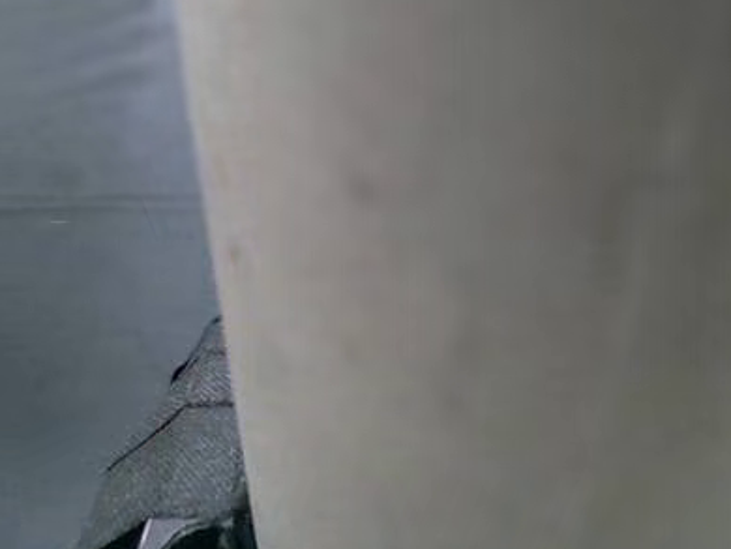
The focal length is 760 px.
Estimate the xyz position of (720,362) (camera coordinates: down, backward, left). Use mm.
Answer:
(6, -50, -23)

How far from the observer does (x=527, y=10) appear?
0.039 m

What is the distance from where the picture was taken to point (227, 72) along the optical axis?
0.049 metres

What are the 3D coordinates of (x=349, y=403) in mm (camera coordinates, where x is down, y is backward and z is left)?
(10, -58, 1)

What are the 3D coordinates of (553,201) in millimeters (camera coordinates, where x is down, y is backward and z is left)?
(-4, -45, -11)

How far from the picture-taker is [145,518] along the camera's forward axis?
0.064 meters

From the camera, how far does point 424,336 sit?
5.2 cm

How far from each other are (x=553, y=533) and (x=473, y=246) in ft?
0.088

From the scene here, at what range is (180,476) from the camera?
6.7 cm

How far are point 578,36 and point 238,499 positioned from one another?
0.045 m

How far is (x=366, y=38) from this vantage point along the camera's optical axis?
42mm

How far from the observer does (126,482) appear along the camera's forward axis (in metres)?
0.069

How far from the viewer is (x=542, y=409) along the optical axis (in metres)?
0.054

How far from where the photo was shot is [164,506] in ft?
0.212

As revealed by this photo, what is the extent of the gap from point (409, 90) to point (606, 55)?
0.036 ft

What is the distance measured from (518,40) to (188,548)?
0.047 m
